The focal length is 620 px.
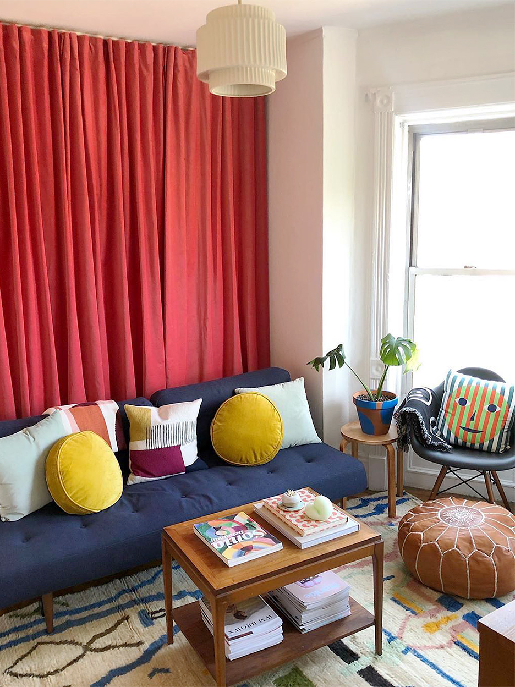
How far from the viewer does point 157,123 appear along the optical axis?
3.24 m

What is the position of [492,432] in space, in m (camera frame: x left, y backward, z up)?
(-1.18, -3.09, -0.44)

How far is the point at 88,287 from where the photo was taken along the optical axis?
306cm

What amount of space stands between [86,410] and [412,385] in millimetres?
1869

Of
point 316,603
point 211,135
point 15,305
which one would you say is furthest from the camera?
point 211,135

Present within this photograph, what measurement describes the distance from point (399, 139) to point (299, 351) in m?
1.29

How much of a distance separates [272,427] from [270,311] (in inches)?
37.5

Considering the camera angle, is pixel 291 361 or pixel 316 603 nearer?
pixel 316 603

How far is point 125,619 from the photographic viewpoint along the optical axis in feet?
8.07

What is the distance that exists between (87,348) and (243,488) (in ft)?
3.48

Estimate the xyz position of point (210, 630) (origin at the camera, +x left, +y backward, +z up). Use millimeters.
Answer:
(164, -2156, -1001)

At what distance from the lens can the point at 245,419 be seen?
3074 mm

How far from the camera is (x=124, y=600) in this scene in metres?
2.58

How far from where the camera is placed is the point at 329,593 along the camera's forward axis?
2189mm

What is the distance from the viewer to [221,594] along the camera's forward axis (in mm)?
1873

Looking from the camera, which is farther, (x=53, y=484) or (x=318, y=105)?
(x=318, y=105)

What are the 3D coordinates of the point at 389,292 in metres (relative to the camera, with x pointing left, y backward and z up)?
(-0.73, -3.43, 0.28)

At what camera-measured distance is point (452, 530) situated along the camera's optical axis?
255 cm

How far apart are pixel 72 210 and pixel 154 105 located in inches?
28.3

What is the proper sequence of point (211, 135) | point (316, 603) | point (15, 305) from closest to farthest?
point (316, 603) → point (15, 305) → point (211, 135)

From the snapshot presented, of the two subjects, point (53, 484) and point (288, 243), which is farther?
point (288, 243)

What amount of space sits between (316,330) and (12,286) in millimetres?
1603

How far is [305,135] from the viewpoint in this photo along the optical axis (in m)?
3.39
